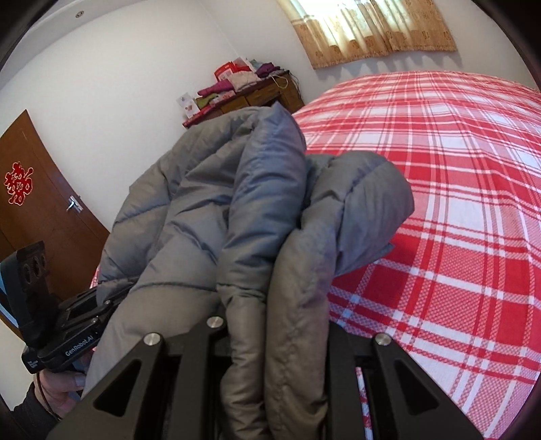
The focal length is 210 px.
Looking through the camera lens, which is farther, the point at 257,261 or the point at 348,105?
the point at 348,105

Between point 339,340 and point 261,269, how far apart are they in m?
0.044

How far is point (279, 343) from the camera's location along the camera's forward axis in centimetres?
6.6

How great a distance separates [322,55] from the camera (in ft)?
4.698

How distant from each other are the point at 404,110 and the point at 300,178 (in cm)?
40.0

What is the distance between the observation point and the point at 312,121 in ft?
1.516

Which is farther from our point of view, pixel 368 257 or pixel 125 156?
pixel 125 156

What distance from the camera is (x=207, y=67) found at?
1649 millimetres

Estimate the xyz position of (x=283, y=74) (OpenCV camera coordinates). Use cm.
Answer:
(19.5, -160.9, 172.6)

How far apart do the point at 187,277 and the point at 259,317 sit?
52 millimetres

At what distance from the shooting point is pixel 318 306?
70mm

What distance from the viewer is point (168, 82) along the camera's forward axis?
1442mm

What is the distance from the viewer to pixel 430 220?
15.1 cm

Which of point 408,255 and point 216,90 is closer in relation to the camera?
point 408,255

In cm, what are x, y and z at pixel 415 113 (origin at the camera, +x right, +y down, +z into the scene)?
(29.5, -22.7, 27.9)

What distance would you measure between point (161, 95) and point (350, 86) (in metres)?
1.643

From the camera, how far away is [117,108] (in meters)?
1.207

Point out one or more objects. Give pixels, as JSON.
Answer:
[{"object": "plaid bed", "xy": [456, 203]}, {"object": "brown door", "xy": [41, 203]}]
